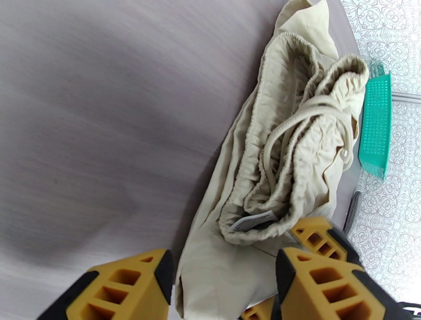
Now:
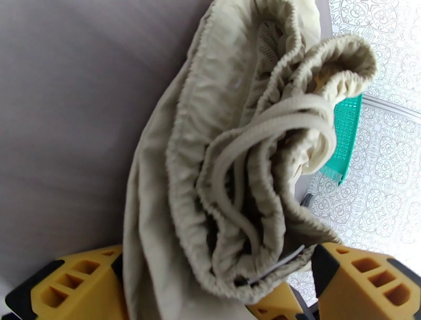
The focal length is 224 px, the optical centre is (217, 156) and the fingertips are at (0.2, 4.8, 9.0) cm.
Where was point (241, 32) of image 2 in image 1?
[283, 67]
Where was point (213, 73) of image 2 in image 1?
[270, 93]
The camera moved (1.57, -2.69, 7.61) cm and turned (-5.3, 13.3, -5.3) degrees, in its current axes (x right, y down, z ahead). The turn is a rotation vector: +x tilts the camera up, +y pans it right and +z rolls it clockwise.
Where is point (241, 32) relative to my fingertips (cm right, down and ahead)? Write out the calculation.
In image 1: (283, 67)
Lens distortion: too large to triangulate
Estimated depth ≈ 9.2 cm
Right of the camera ≈ 1.1 cm
Down from the camera ≈ -5.8 cm
From the fingertips = (right, down, depth) - fingertips = (1.1, -5.8, 9.2) - (0.2, 4.8, 9.0) = (0.9, -10.6, 0.2) cm
Would closing now pinch that exact spot? no
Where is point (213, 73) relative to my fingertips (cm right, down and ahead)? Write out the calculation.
In image 1: (270, 93)
Lens distortion: too large to triangulate
Estimated depth ≈ 8.7 cm
Right of the camera ≈ -0.2 cm
Down from the camera ≈ -3.4 cm
From the fingertips = (right, down, depth) - fingertips = (-0.2, -3.4, 8.7) - (0.2, 4.8, 9.0) = (-0.4, -8.2, -0.3) cm
Would closing now pinch that exact spot? no
